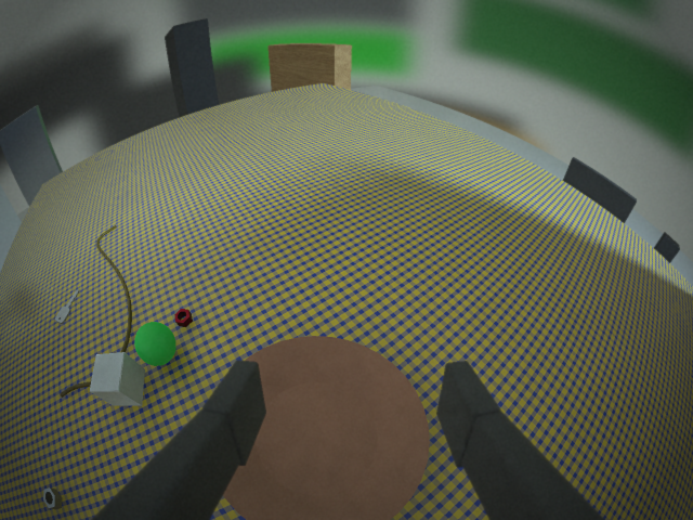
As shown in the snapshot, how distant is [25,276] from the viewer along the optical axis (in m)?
0.270

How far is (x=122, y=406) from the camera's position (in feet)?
0.581

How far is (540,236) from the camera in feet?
1.153

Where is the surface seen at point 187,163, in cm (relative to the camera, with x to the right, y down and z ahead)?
(-32.4, -19.8, 49.8)

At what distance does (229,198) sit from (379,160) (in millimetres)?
265

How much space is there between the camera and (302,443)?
0.575 ft

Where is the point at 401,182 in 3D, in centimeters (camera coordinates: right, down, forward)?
(8.6, -12.2, 43.3)

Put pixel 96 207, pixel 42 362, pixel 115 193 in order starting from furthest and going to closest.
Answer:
pixel 115 193 > pixel 96 207 > pixel 42 362

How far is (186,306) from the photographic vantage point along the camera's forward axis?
26.1 centimetres

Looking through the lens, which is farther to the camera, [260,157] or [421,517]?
[260,157]

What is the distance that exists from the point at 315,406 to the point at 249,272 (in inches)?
6.36

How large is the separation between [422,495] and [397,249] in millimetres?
250

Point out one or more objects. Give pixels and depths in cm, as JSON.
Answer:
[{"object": "nut", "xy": [181, 315], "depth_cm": 24.8}, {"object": "plate", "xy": [331, 436], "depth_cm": 18.0}, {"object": "key", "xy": [65, 310], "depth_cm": 23.6}, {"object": "ball", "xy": [155, 343], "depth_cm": 19.2}, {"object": "cube", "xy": [118, 379], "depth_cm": 16.3}]

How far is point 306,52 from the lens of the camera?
4.536 feet

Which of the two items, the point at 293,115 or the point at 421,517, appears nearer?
the point at 421,517

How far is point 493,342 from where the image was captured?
23.8 cm

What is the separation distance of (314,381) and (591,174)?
138.9cm

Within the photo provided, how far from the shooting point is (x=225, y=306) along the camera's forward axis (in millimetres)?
264
